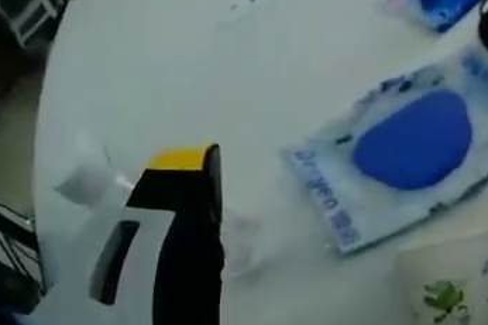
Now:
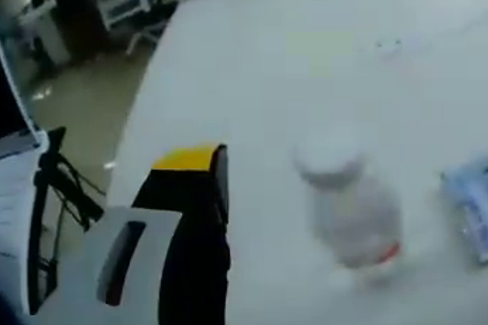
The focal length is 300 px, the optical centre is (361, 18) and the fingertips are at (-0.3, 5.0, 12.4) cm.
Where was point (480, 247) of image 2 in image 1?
[336, 237]
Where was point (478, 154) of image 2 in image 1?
[331, 119]
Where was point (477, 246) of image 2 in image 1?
[333, 235]
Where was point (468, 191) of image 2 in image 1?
[317, 169]
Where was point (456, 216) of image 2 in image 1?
[306, 201]
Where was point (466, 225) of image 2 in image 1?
[317, 211]
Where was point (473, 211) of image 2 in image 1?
[323, 194]
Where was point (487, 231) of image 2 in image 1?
[345, 216]
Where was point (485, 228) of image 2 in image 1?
[343, 213]
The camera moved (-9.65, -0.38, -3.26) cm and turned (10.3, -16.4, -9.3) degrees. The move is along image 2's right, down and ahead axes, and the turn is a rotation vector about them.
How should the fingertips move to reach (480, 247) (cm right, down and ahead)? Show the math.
Match in image 1: (336, 237)
Lens distortion: too large to triangulate
Depth ~ 17.9 cm
Right of the camera ~ 9.8 cm
Down from the camera ~ 18.9 cm
Offset = (right, down, depth) - fingertips = (9.8, 18.9, 17.9) - (-0.3, 5.0, 12.4) = (10.1, 13.9, 5.5) cm
If I closed now, would that point be between the fingertips? no
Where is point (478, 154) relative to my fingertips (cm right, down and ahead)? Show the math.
Match in image 1: (331, 119)
Lens distortion: too large to triangulate
Depth ~ 27.7 cm
Right of the camera ~ 12.4 cm
Down from the camera ~ 14.4 cm
Offset = (right, down, depth) - fingertips = (12.4, 14.4, 27.7) - (-0.3, 5.0, 12.4) = (12.7, 9.4, 15.3) cm
If I closed now, would that point be between the fingertips? no
